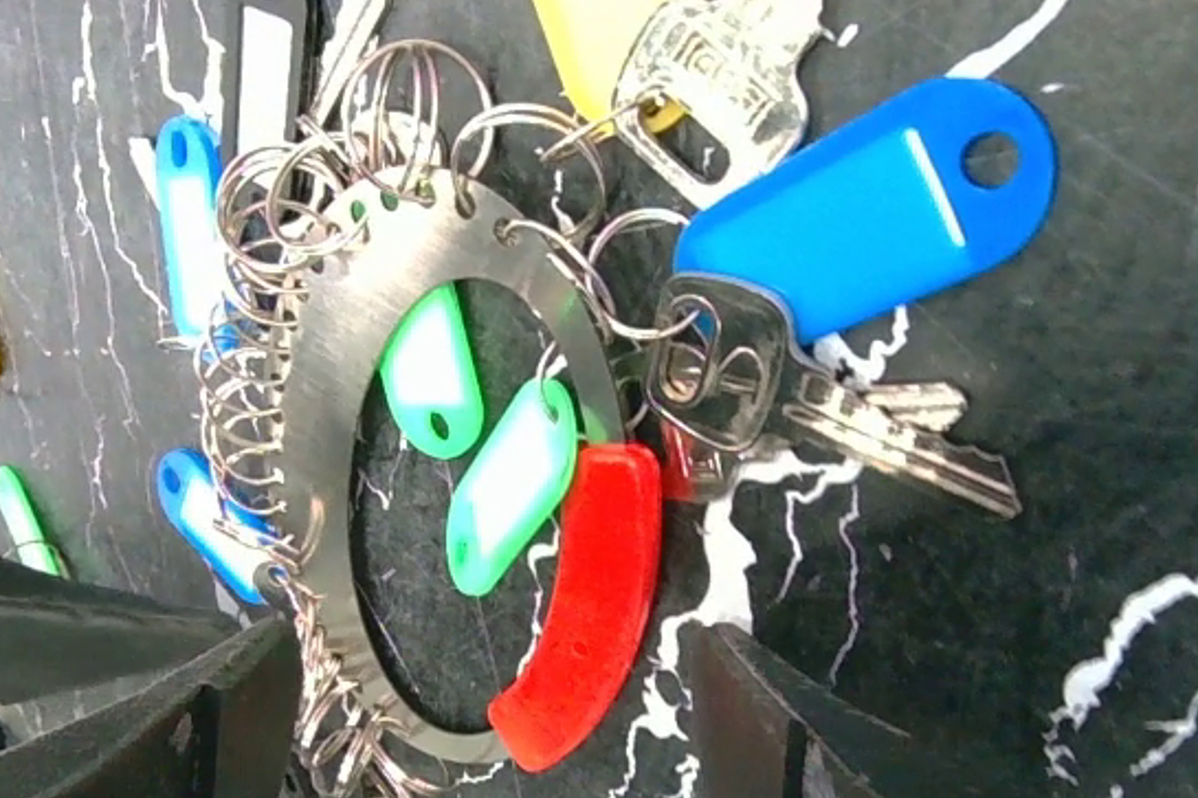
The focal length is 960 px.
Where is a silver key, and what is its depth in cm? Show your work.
Location: (715, 56)
Opposite edges: (614, 98), (803, 98)
Span in pixels = 803 - 614 = 189 px
Real span ≈ 2.5 cm
Distance = focal length * real span / span in pixels = 960 * 2.5 / 189 = 12.7 cm
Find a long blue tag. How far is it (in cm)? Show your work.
Location: (878, 220)
Opposite edges: (827, 138), (919, 298)
Span in pixels = sqrt((919 - 827)^2 + (298 - 138)^2) = 185 px
Real span ≈ 2.2 cm
Distance = focal length * real span / span in pixels = 960 * 2.2 / 185 = 11.4 cm
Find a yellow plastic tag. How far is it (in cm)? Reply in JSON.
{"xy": [588, 40], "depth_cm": 12.8}
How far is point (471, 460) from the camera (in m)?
0.177
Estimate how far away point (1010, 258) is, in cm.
10.8
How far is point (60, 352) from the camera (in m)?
0.265
